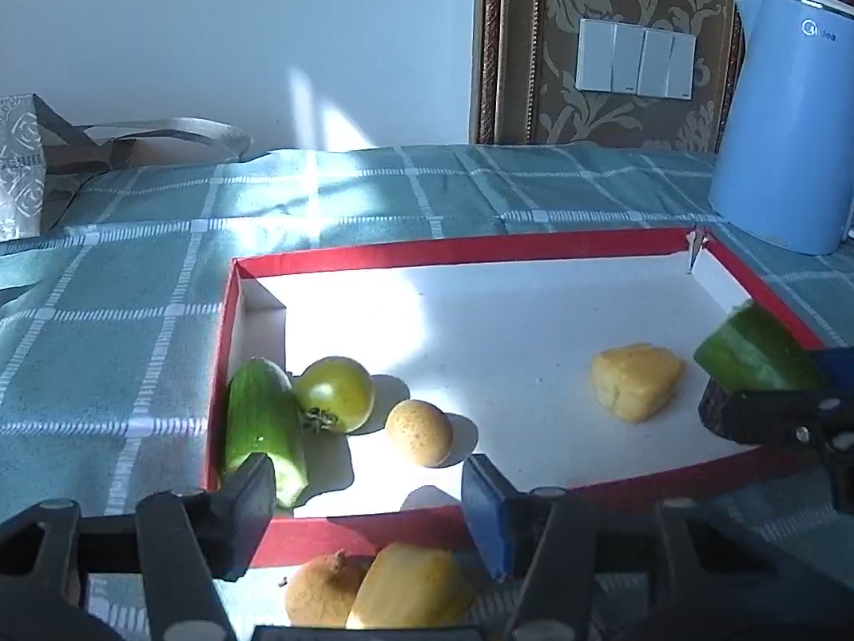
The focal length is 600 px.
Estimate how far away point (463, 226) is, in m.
0.44
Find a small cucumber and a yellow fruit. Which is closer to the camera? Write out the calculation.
Small cucumber: at (262, 420), depth ~ 22.7 cm
Yellow fruit: at (413, 587), depth ~ 16.2 cm
Depths: 16.2 < 22.7
Closer: yellow fruit
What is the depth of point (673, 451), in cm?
25.2
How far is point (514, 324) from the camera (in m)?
0.33
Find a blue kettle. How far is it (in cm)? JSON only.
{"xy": [790, 179], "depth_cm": 41.5}
